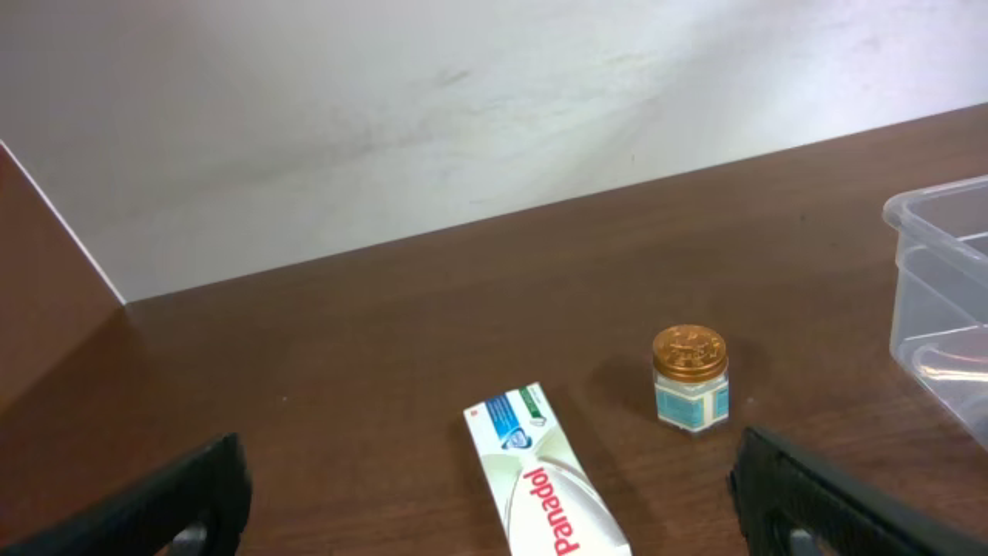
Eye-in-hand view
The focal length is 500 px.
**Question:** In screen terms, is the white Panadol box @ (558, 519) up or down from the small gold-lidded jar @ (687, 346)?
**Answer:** Down

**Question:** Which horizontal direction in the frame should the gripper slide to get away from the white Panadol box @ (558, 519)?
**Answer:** Left

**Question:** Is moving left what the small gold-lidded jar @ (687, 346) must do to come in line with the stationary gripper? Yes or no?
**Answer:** Yes

